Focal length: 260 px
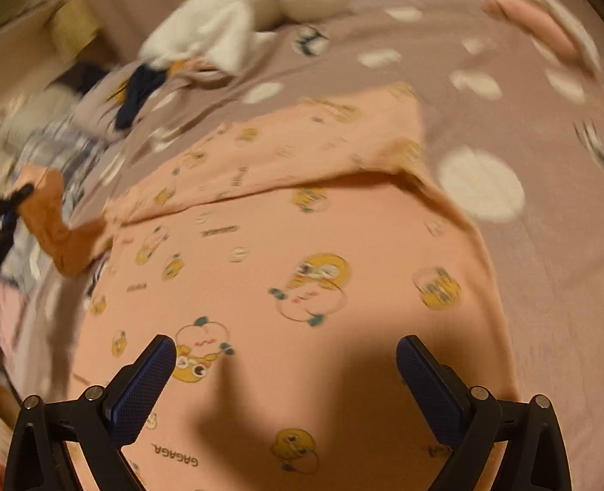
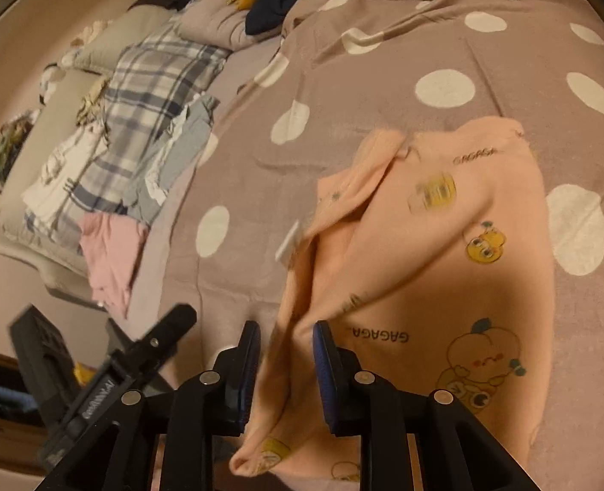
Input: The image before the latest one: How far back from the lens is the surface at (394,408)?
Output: The camera is 0.101 m from the surface at (394,408).
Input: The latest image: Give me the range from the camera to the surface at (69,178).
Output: Approximately 0.445 m.
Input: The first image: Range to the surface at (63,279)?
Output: Roughly 0.301 m.
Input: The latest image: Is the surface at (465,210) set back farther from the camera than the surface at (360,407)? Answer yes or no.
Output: yes
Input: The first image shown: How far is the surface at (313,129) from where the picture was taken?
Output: Looks like 0.244 m.
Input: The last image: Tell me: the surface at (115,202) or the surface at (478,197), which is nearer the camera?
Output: Going with the surface at (478,197).
